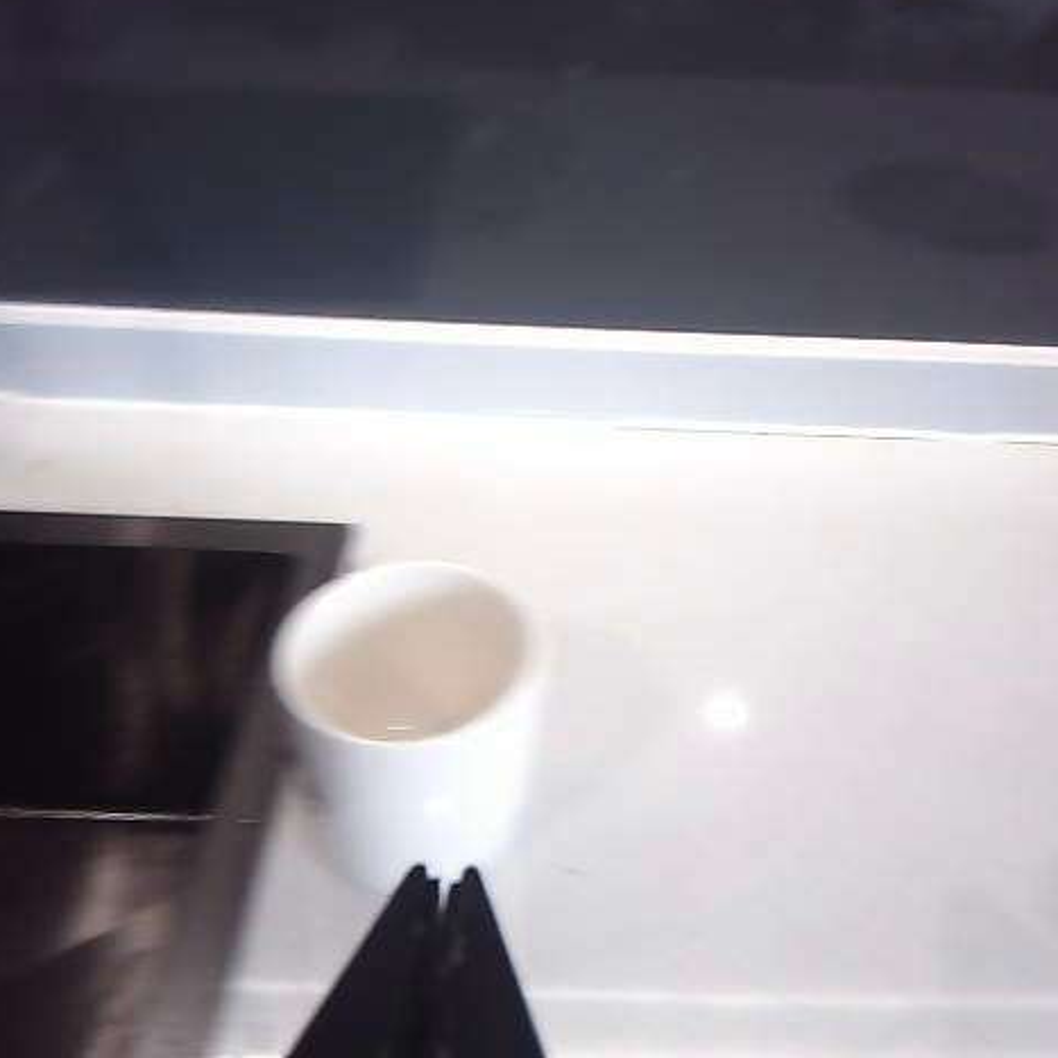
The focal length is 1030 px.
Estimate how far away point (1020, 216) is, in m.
0.561
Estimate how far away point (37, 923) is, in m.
0.358
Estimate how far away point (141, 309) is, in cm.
57.8
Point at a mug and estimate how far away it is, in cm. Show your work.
Position in the image: (408, 662)
Endpoints: (374, 568), (479, 865)
Span in pixels = √((479 - 374)² + (865 - 568)²) = 315 px
Physical span ≈ 11.4 cm
Distance = focal length · physical span / span in pixels = 1030 · 11.4 / 315 = 37.3 cm
